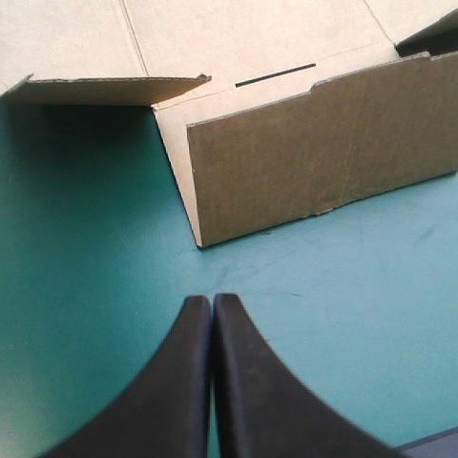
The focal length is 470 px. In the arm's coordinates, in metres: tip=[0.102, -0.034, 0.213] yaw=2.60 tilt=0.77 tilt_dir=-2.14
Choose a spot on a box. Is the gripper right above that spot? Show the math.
Box: pixel (299, 109)
Spot straight below the gripper: (206, 372)
Gap right in the picture ≈ 0.041 m
Gap up in the picture ≈ 0.101 m
Picture right, in the arm's axes = (cos(yaw), sin(yaw)) = (cos(2.60), sin(2.60)) = (-0.857, 0.516)
Picture up, in the arm's axes = (-sin(yaw), cos(yaw)) = (-0.516, -0.857)
Move = gap right × picture right + gap up × picture up = 0.041 × (-0.857, 0.516) + 0.101 × (-0.516, -0.857) = (-0.087, -0.065) m
New position = tip + move = (0.102, -0.034) + (-0.087, -0.065) = (0.015, -0.099) m
Length of the move = √((-0.087)² + (-0.065)²) = 0.109 m
Lined up (within 0.02 m)? 0.109 ≥ 0.02, so no
